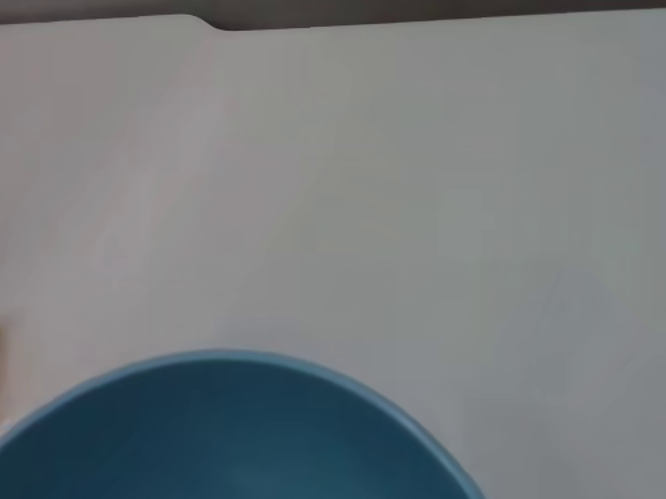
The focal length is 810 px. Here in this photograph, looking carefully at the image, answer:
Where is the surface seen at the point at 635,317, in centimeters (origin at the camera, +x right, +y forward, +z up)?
(11.4, 31.0, -2.6)

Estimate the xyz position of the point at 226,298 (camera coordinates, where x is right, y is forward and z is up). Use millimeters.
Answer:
(-50, 382, -23)

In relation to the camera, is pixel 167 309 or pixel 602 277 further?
pixel 167 309

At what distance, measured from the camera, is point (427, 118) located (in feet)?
1.428

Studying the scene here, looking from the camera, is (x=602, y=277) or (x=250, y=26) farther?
(x=250, y=26)

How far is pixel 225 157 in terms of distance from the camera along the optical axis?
46.6 centimetres

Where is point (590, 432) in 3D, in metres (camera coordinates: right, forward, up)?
(0.088, 0.283, -0.063)

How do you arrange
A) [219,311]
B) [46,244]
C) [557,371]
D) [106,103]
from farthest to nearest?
[106,103] > [46,244] > [219,311] > [557,371]

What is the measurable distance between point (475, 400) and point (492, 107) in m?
0.179

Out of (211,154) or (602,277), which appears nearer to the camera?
(602,277)

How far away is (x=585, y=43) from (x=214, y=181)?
215 millimetres

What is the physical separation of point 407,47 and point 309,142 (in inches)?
3.68

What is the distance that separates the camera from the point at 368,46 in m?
0.505

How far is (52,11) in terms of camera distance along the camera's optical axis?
662 mm

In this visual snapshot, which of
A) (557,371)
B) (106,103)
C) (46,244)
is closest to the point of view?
(557,371)

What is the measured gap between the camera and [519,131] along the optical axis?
40.5cm

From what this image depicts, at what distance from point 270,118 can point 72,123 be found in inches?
6.10

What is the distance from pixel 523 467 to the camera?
0.920ft

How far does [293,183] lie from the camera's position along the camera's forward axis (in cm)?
42.9

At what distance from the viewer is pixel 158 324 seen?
384 mm

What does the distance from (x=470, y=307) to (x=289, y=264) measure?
9.4 centimetres

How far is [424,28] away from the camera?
0.499 metres

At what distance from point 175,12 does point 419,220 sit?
32.9cm
